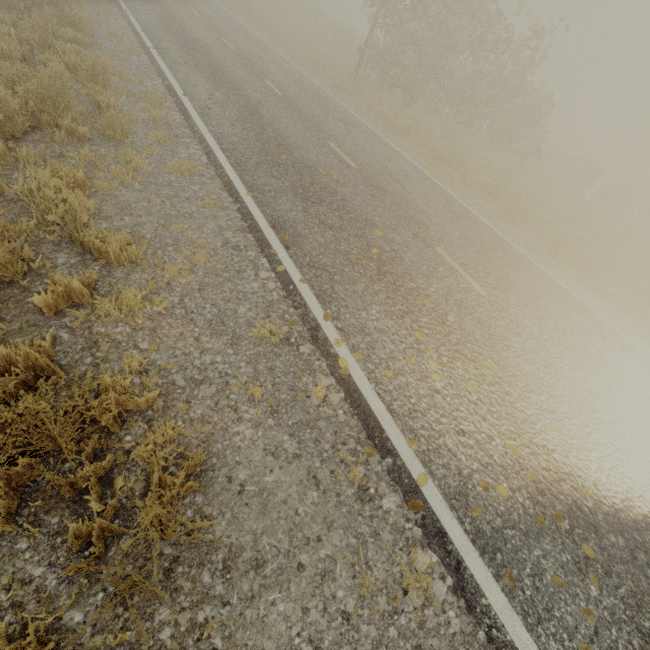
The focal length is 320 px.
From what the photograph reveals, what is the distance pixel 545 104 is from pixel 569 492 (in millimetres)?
21876

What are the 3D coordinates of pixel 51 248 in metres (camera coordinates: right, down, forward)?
(-3.40, -0.95, 4.04)

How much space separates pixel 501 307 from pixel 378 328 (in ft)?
9.82

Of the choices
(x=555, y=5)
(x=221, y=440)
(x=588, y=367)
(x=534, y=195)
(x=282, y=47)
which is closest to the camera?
(x=221, y=440)

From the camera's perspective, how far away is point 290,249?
17.7 ft

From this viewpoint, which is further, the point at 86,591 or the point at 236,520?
the point at 236,520

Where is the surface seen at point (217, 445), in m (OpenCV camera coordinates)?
(-1.03, 1.16, 3.12)

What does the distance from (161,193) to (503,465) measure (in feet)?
21.3

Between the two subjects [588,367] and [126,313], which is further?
[588,367]

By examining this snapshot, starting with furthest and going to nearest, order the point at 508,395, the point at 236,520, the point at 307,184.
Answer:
the point at 307,184, the point at 508,395, the point at 236,520

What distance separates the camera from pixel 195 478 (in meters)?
2.87

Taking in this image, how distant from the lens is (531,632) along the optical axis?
2.77 meters

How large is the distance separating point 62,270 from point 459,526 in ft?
17.1

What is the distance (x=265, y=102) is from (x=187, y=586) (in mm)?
11807

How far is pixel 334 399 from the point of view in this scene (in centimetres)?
386

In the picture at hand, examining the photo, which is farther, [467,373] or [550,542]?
[467,373]

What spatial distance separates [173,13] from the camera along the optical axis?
1457 cm

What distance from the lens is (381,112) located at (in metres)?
15.6

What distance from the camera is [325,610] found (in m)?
2.55

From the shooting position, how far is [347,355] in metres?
4.23

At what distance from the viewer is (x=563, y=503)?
3682 mm

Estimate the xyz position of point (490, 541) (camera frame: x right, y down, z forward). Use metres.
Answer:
(1.61, 2.12, 3.17)
